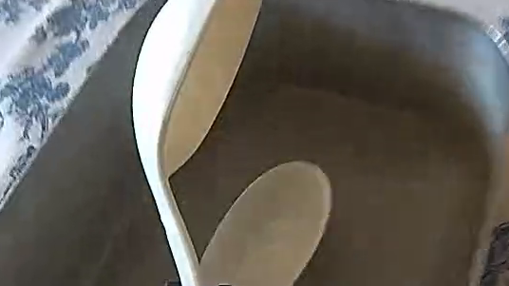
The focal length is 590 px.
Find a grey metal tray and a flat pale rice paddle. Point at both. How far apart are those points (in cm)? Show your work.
Grey metal tray: pixel (487, 129), depth ≈ 17.2 cm
Flat pale rice paddle: pixel (280, 233), depth ≈ 17.0 cm
Gap across the image ≈ 7.6 cm
Depth gap = 17.2 - 17.0 = 0.2 cm
Straight-line distance = √(gap across the image² + depth gap²) = √(7.6² + 0.2²) = 7.6 cm
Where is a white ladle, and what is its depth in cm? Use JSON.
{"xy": [191, 61], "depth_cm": 12.8}
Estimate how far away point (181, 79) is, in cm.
12.7
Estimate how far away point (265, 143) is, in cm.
21.0
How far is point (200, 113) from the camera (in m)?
0.132
